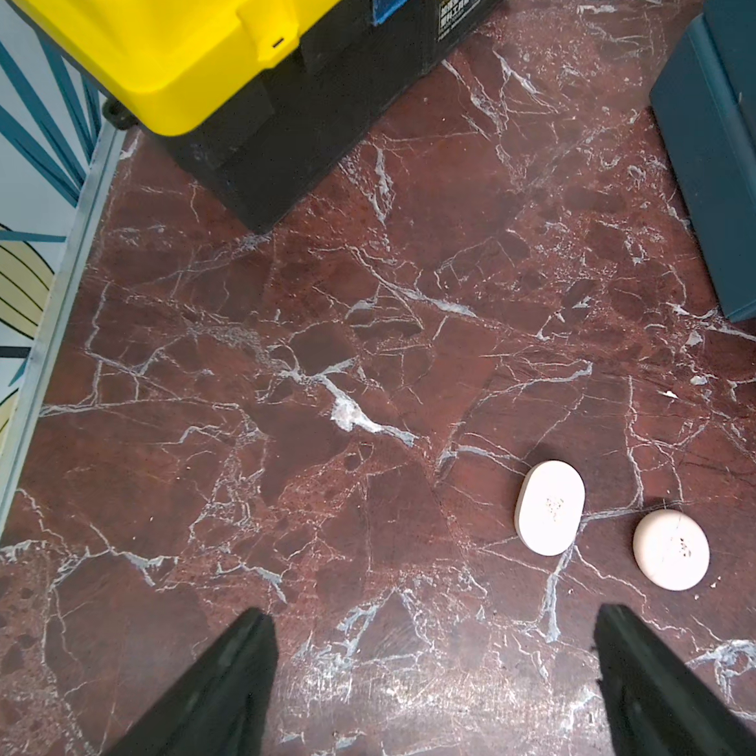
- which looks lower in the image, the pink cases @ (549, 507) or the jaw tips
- The jaw tips.
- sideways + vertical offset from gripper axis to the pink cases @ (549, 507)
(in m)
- 0.078 m to the right, 0.117 m down.
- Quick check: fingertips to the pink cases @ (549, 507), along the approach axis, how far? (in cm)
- About 16.1 cm.
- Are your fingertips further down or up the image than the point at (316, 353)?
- Down.
